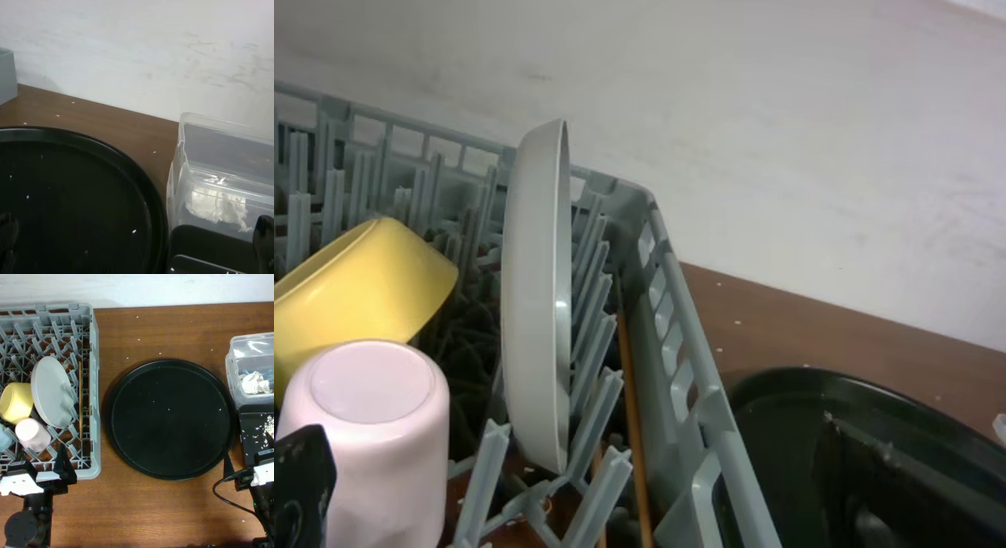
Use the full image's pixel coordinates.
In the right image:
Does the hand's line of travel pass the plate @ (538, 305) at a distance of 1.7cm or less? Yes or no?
no

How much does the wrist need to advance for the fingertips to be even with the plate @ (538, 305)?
Looks like 10cm.

